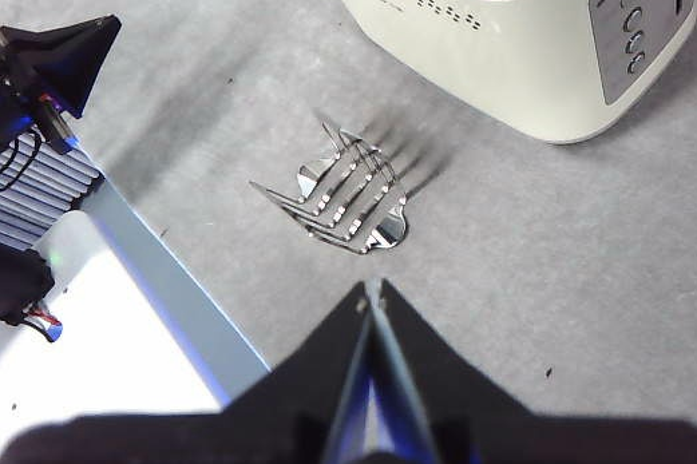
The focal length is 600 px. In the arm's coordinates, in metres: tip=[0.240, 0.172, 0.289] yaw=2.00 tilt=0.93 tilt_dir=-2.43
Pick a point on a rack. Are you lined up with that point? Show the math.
Rack: pixel (343, 197)
Spot straight below the gripper: (538, 450)
Offset right in the image ≈ -0.128 m
Offset up in the image ≈ 0.185 m
Image right, in the arm's axes = (cos(yaw), sin(yaw)) = (cos(2.00), sin(2.00)) = (-0.416, 0.909)
Image up, in the arm's axes = (-sin(yaw), cos(yaw)) = (-0.909, -0.416)
Move = offset right × image right + offset up × image up = -0.128 × (-0.416, 0.909) + 0.185 × (-0.909, -0.416) = (-0.115, -0.193) m
New position = tip + move = (0.240, 0.172) + (-0.115, -0.193) = (0.125, -0.021) m
Distance to move = √((-0.115)² + (-0.193)²) = 0.225 m
Lined up (within 0.02 m)? 0.225 ≥ 0.02, so no
